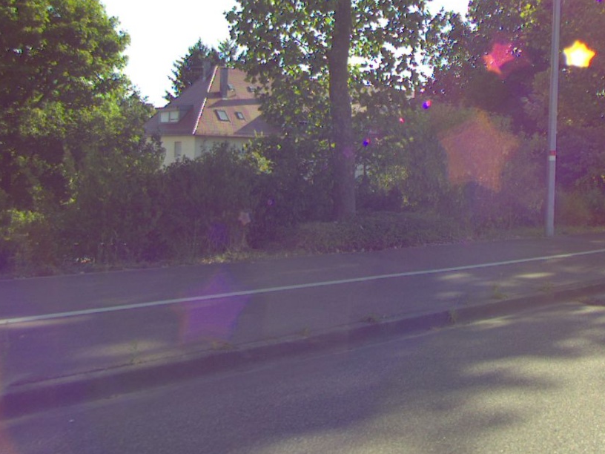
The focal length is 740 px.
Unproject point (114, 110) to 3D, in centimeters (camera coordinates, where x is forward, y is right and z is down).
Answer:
(3177, -822, -491)

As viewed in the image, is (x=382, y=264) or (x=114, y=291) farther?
(x=382, y=264)

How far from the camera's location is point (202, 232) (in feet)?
35.7

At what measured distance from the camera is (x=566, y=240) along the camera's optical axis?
45.9ft

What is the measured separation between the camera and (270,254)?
34.9ft

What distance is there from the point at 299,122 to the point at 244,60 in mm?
1495

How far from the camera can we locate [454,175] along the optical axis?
48.5ft

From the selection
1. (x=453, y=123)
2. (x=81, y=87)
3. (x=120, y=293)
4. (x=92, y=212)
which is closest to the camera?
(x=120, y=293)

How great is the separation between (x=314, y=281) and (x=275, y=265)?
1.22 metres

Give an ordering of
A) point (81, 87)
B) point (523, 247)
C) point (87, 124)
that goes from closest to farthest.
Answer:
point (523, 247)
point (87, 124)
point (81, 87)

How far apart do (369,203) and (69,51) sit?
17434 millimetres

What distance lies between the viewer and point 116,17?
30.1 m

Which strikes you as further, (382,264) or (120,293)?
(382,264)

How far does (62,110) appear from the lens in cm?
2921

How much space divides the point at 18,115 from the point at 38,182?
1898cm

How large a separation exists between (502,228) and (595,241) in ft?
6.49

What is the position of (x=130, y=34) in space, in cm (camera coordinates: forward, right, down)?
(3089, -738, -790)

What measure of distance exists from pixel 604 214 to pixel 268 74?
11.3 m

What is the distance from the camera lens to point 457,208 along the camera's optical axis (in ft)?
50.5

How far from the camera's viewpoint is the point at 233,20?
12.7m

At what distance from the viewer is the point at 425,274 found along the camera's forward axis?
372 inches

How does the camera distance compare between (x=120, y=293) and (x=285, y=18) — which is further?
(x=285, y=18)

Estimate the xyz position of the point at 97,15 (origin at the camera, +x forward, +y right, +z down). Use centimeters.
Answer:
(2960, -842, -833)
